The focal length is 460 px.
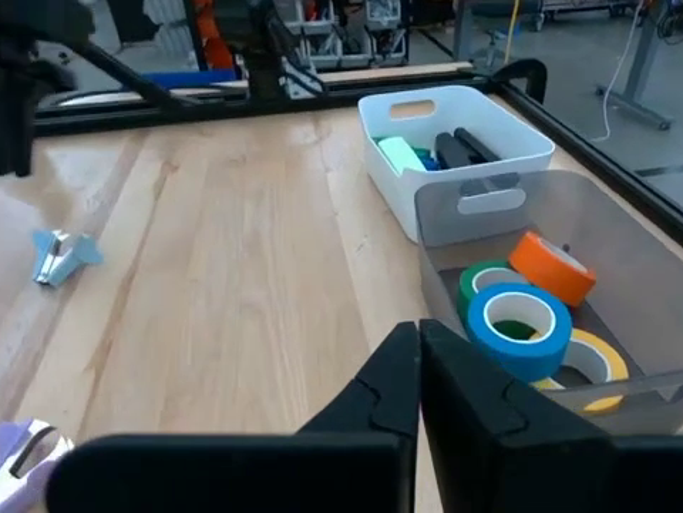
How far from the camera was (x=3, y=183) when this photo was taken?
58.1cm

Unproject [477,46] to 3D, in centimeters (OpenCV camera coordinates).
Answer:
(106.7, -164.3, 350.3)

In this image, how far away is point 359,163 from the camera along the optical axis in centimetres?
56.7

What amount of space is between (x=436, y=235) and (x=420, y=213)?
0.113 feet

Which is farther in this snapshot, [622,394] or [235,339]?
[235,339]

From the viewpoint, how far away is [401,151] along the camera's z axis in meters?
0.458

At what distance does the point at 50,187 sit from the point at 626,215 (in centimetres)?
60.4

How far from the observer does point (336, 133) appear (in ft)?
2.124

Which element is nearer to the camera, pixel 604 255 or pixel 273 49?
pixel 604 255

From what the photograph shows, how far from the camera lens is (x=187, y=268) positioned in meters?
0.420

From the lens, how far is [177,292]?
1.294 ft

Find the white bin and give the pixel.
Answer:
[390,111]

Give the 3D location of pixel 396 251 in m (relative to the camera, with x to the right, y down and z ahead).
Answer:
(0.051, -0.005, 0.420)

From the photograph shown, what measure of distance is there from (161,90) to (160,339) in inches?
18.55

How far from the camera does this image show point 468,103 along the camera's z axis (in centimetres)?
52.4

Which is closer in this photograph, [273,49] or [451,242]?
[451,242]

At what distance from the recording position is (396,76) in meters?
0.791

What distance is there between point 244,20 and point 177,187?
255mm
